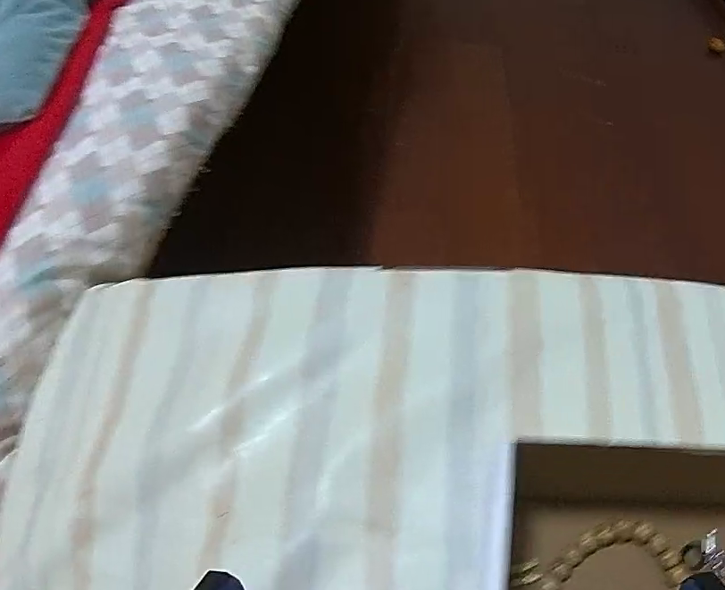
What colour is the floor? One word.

Brown

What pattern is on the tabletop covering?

It has faded stripes running along a pale background.

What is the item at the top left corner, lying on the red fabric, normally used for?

It looks like a cushion, which is normally used for resting or leaning on.

Can you tell if the striped worktop near (294, 439) is more than 60 cm away from the camera?

Nope.

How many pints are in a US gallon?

Eight pints

